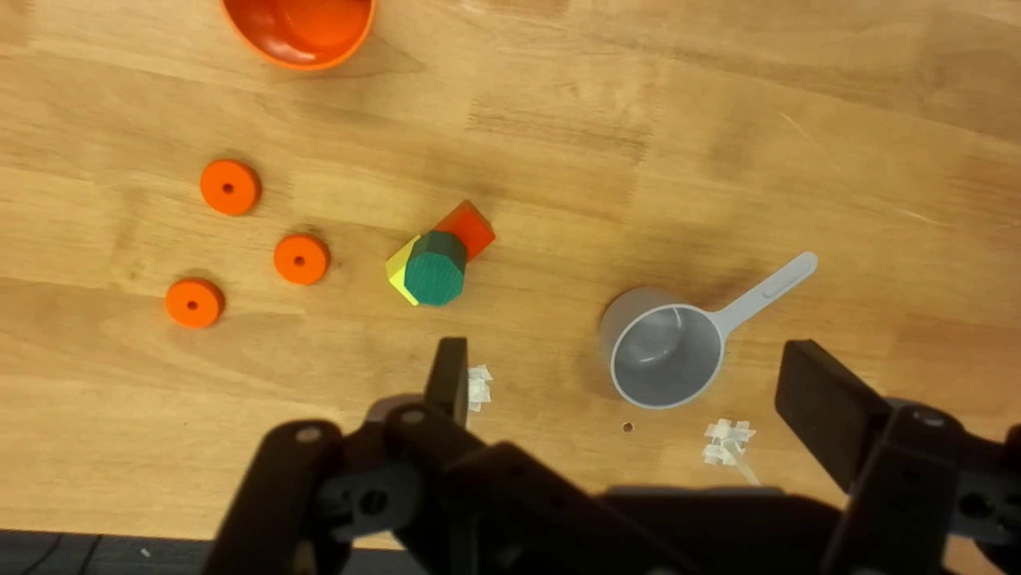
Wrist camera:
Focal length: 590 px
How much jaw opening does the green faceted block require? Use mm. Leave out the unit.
36
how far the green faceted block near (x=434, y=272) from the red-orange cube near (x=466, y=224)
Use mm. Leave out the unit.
48
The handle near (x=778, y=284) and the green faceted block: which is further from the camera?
handle
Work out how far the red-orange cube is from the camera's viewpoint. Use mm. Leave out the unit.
398
